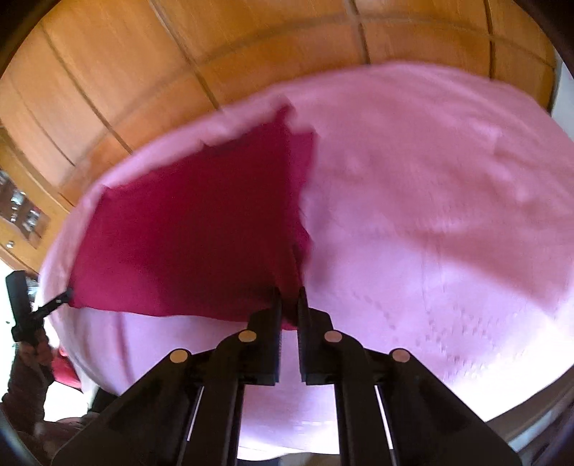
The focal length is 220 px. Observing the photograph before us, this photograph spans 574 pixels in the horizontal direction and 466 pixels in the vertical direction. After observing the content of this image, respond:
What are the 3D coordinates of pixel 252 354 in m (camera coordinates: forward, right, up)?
(0.068, -0.012, -0.039)

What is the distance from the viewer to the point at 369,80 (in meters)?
0.305

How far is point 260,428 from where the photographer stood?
12.5 centimetres

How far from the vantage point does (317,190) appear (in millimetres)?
211

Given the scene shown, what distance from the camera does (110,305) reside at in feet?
0.644

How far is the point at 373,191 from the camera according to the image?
18.9cm

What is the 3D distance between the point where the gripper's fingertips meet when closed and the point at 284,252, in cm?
3.4

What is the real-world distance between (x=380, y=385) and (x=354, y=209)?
0.500 ft

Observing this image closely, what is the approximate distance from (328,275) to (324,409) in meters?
0.103

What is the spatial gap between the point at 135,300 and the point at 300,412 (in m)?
0.188

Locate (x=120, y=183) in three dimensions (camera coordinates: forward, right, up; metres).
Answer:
(0.451, -0.443, 0.152)

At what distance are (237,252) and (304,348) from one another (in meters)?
0.107

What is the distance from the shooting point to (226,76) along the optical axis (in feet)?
1.343

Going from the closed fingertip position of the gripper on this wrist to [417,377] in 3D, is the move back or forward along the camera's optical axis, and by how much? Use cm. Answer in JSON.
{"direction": "back", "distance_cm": 8.1}

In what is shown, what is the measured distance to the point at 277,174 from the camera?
195mm

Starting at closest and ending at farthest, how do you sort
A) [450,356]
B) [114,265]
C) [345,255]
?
[450,356]
[345,255]
[114,265]

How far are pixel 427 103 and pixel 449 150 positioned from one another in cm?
11.7

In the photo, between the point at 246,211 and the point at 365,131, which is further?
the point at 365,131

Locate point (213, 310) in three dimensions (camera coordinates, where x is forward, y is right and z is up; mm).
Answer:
(153, -54, -52)

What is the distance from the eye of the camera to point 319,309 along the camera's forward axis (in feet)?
0.509

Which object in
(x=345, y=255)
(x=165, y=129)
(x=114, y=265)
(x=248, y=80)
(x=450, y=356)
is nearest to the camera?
(x=450, y=356)

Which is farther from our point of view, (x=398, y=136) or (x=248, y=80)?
(x=248, y=80)

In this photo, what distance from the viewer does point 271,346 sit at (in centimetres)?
7.2

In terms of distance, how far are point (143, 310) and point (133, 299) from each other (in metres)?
0.020

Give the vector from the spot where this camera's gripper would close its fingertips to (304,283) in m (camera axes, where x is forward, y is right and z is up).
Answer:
(0.040, 0.013, 0.003)

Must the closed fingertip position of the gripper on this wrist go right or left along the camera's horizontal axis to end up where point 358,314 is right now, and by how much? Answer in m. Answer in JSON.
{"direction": "right", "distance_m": 0.050}

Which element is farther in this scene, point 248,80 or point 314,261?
point 248,80
